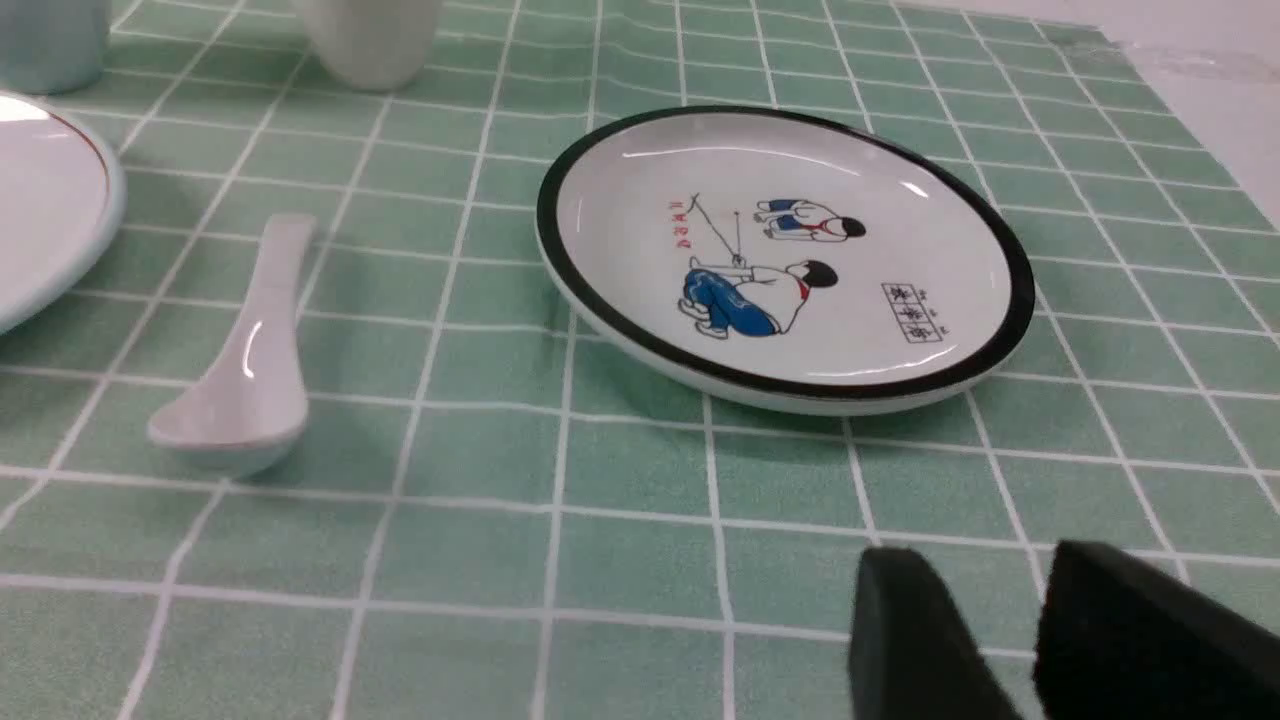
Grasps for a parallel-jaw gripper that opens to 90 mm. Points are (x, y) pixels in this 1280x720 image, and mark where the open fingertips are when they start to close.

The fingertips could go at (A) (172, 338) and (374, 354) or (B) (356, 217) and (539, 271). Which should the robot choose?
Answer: A

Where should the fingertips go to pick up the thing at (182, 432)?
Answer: [[210, 329], [345, 340]]

